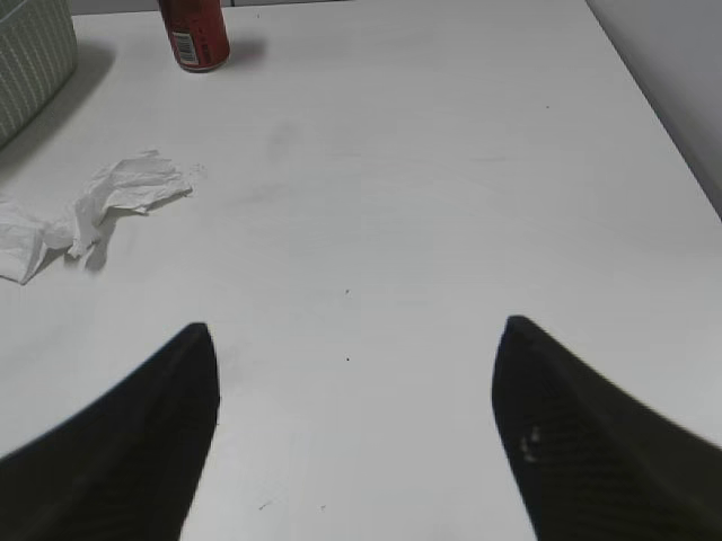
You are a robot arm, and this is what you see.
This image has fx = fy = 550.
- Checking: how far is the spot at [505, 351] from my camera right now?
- 112 mm.
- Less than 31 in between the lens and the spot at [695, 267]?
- Yep.
